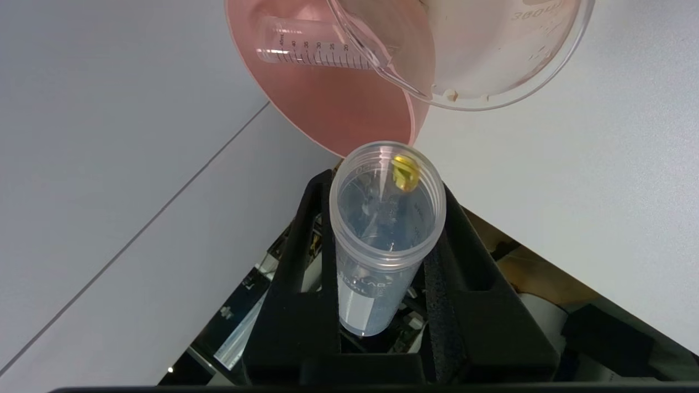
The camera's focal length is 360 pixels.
1. Which is closest to the camera between the spot at pixel (478, 148) and the spot at pixel (605, 177)?
Should be the spot at pixel (605, 177).
2. What depth does the camera see the spot at pixel (122, 24) at?
Roughly 24.2 cm.
3. what is distance of the spot at pixel (682, 246) to the camera
25.0 cm or so.
